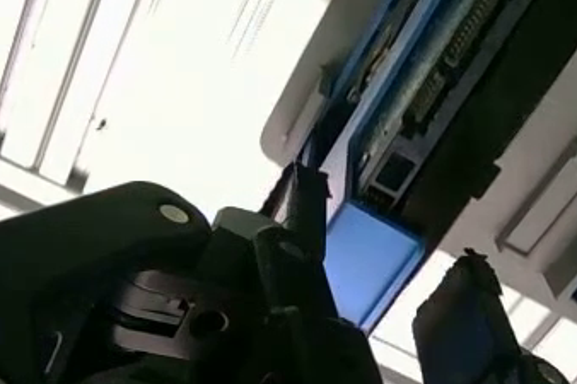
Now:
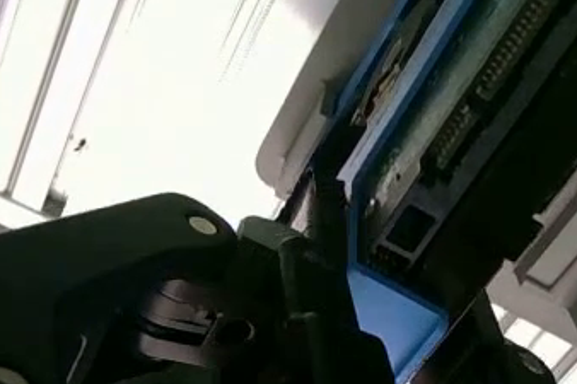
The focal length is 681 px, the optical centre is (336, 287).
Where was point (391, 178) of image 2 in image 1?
[380, 134]
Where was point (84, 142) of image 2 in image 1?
[104, 122]
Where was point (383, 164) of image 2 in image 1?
[373, 126]
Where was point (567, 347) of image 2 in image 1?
[545, 312]
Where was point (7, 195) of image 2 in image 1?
[35, 171]
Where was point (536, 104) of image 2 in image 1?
[484, 67]
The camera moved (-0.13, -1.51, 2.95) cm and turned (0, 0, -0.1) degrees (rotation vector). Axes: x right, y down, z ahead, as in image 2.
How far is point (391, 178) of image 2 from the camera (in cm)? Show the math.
Match in image 1: (380, 134)
Lens distortion: small
Corrected for the turn = (380, 134) rotated by (0, 0, 0.1) degrees = (380, 134)
Parallax in y = 134 - 178 = -44 px
Pixels from centre = 134 - 287 = -153 px
Depth = (focal length * move down - pixels from centre * move ahead) / parallax = (681 * (-1.51) - (-153) * 2.95) / (-44) = (-1028.31 - (-451.35)) / (-44) = -576.96 / (-44) = 13.1 cm
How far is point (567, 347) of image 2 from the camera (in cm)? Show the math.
Match in image 1: (545, 312)
Lens distortion: small
Corrected for the turn = (545, 312) rotated by (0, 0, 0.1) degrees = (545, 312)
Parallax in y = 312 - 347 = -35 px
Pixels from centre = 312 - 287 = 25 px
Depth = (focal length * move down - pixels from centre * move ahead) / parallax = (681 * (-1.51) - 25 * 2.95) / (-35) = (-1028.31 - 73.75) / (-35) = -1102.06 / (-35) = 31.5 cm
